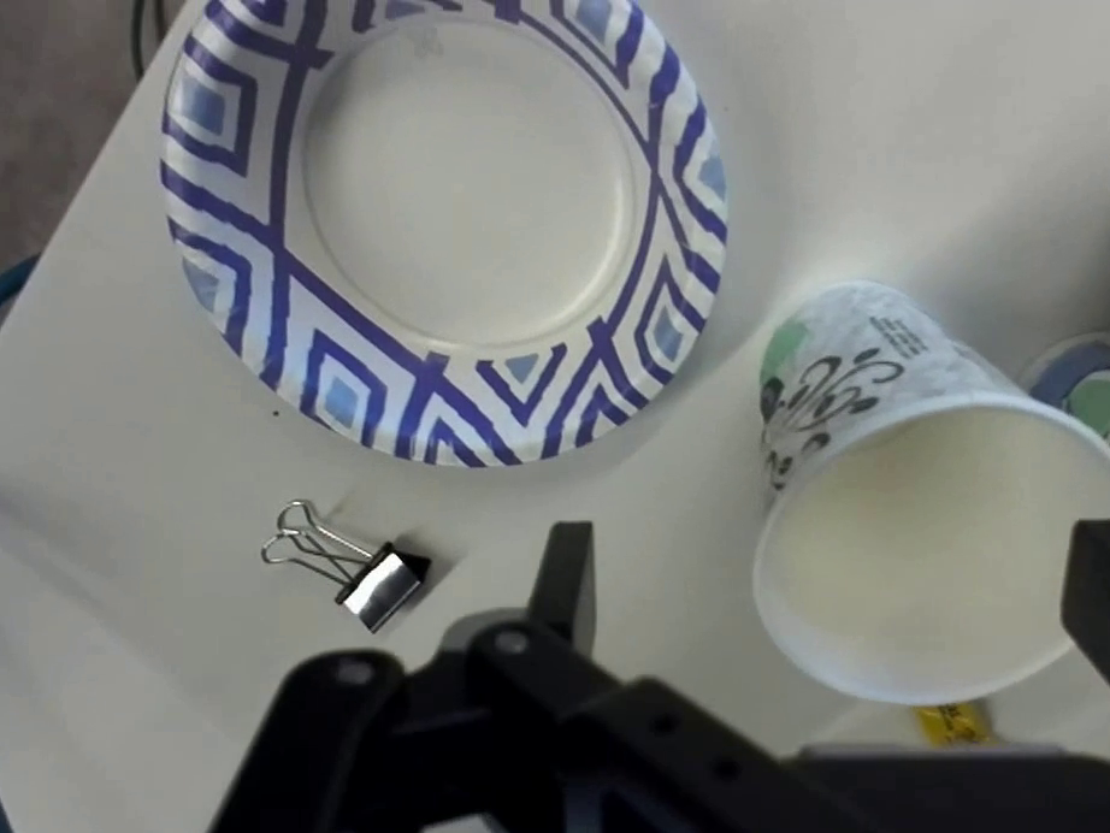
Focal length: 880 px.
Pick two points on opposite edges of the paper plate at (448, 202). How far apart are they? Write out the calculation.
Real span ≈ 14.8 cm
Edge pixels: (171, 232), (726, 232)
Span in pixels = 726 − 171 = 555 px
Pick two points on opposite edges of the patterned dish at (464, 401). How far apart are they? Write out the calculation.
Real span ≈ 14.8 cm
Edge pixels: (171, 232), (726, 232)
Span in pixels = 726 − 171 = 555 px
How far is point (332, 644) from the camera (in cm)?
35.7
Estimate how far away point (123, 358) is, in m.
0.292
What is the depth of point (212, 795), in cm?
40.3
